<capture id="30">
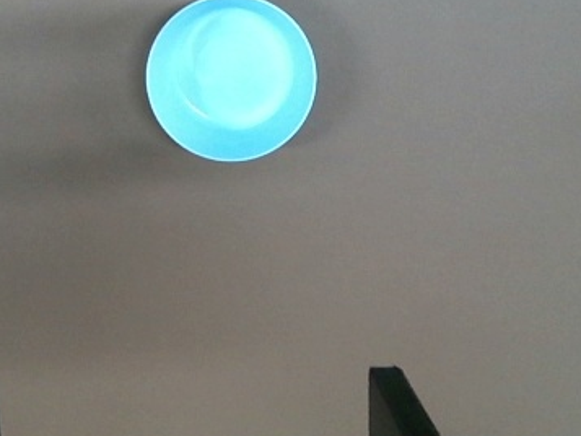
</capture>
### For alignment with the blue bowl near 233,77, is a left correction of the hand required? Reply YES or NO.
NO

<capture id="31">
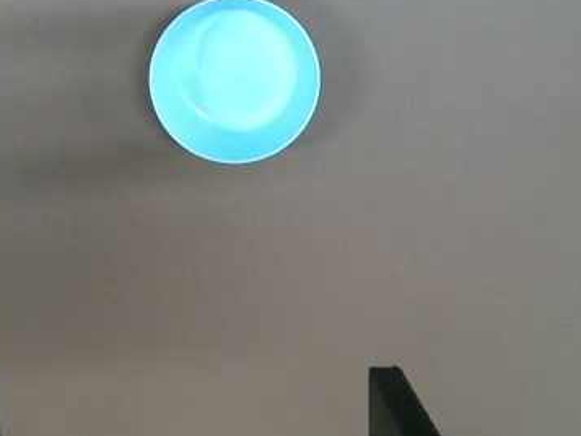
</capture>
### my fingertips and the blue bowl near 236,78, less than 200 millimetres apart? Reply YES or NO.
NO

